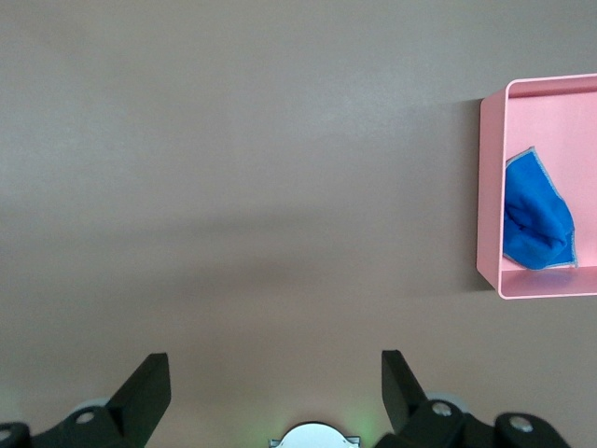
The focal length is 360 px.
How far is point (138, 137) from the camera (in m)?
0.64
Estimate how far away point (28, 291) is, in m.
0.71
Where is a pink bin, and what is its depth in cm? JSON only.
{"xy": [548, 114], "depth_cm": 59.1}
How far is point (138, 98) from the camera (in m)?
0.62
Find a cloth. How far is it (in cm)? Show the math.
Location: (537, 218)
Edges: (531, 147), (541, 267)
Apparent size = √((541 − 531)² + (267 − 147)²) = 120 px
True size ≈ 20.2 cm
Distance = focal length × true size / apparent size = 360 × 20.2 / 120 = 60.6 cm
